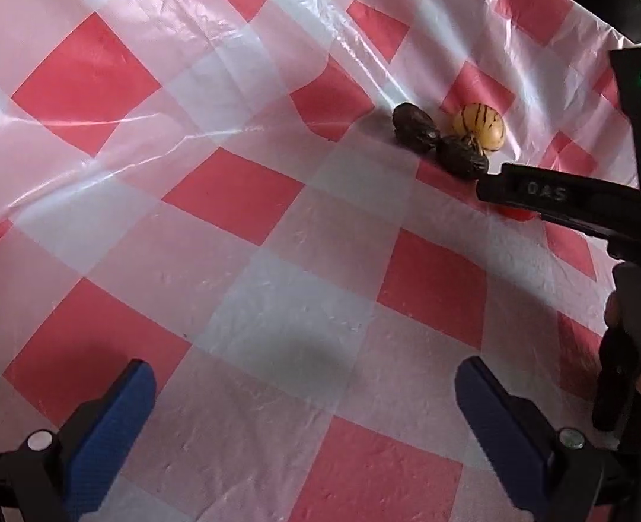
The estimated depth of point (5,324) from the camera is 10 centimetres.
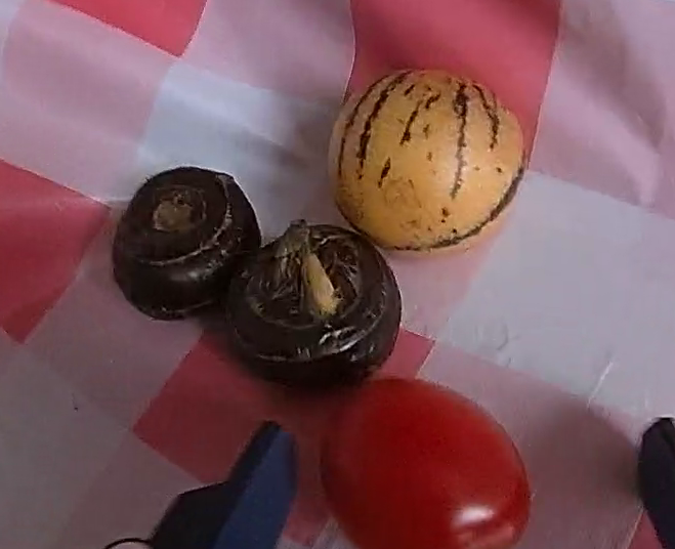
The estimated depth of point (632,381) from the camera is 12 centimetres.
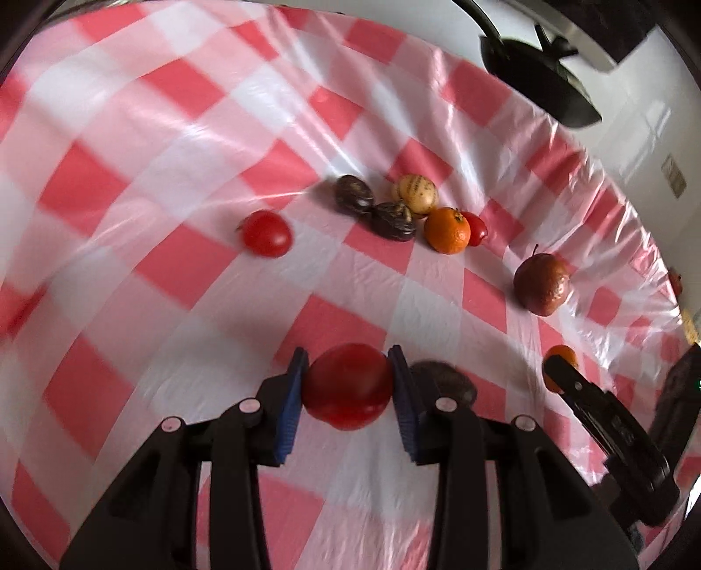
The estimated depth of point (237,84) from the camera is 15 centimetres.
